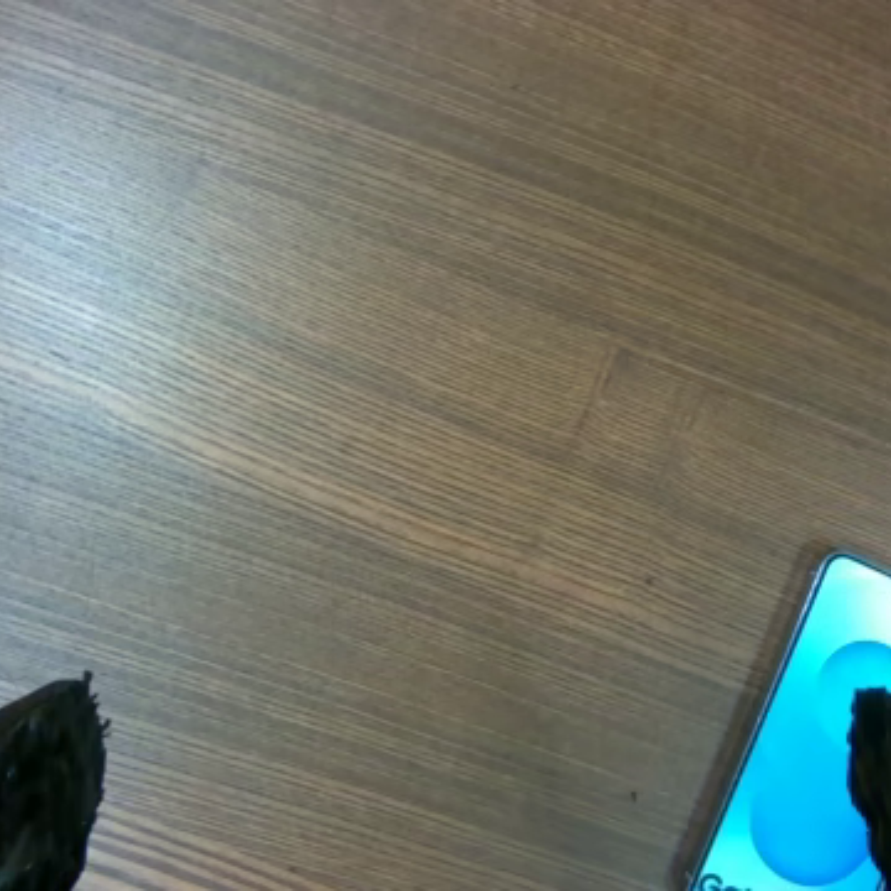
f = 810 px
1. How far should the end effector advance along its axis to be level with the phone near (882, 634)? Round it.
7 in or so.
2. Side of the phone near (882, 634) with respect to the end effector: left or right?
Should be right.
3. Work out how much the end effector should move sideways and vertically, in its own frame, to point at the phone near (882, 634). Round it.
It's 6 in to the right and 5 in down in the gripper's frame.
